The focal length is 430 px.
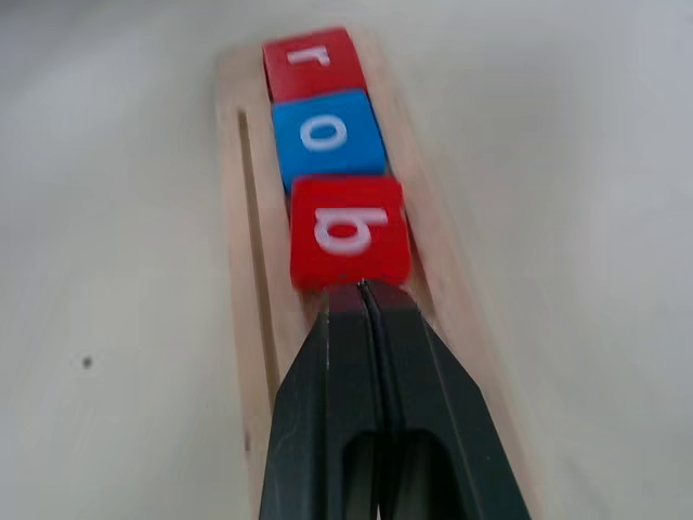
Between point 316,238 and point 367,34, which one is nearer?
point 316,238

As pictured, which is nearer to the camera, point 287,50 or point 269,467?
point 269,467

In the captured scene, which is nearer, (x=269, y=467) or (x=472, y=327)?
(x=269, y=467)

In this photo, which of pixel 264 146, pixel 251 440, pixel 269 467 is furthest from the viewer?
pixel 264 146

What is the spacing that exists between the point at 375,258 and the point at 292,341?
2.9 cm

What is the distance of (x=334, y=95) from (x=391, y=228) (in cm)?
5.3

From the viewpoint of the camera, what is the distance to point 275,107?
0.444ft

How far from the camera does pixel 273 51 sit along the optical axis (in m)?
0.151

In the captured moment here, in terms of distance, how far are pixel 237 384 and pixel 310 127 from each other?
0.077m

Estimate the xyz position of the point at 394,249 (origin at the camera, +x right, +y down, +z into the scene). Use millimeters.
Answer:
(13, -3, 107)

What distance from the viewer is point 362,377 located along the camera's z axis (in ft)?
0.205

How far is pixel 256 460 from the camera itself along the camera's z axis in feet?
0.315

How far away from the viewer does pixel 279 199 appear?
4.99 inches

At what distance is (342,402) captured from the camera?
0.059 meters

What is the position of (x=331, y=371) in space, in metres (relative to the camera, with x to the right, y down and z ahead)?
(-0.001, 0.016, 0.063)

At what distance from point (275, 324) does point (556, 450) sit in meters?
0.075

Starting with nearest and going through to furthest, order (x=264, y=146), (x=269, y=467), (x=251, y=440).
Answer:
(x=269, y=467), (x=251, y=440), (x=264, y=146)

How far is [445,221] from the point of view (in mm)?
122

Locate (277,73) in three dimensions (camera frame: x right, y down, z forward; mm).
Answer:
(-22, -64, 146)

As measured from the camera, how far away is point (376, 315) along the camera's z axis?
7.3 cm

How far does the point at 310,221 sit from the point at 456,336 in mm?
47

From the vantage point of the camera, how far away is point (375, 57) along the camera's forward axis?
157 mm
